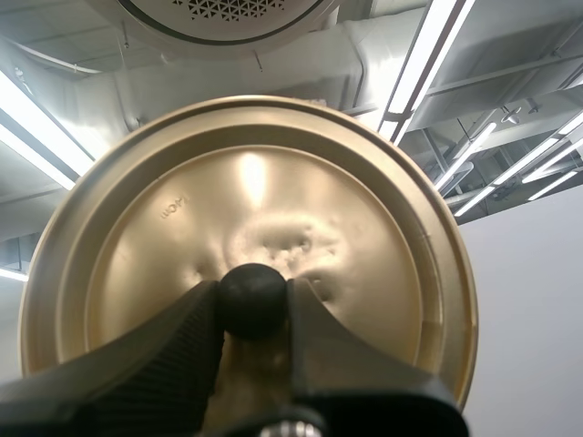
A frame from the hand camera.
How far away from the viewer does the surface at [515, 309] sit? [m] Number only. Answer: 0.42
How far away from the viewer does the surface at [553, 63] sit? [m] Number only. Answer: 2.15
How far away from the viewer does the surface at [513, 378] sit? [m] Number only. Answer: 0.40
How far away from the viewer does the surface at [518, 96] sit? [m] Number only. Answer: 2.36
How far away from the viewer does the surface at [406, 56] sit? [m] Number only. Answer: 1.67
How far away from the viewer does the surface at [115, 55] sit? [m] Number only. Answer: 2.11
Depth of the surface at [19, 253] from the viewer? [m] Number only. Answer: 2.90
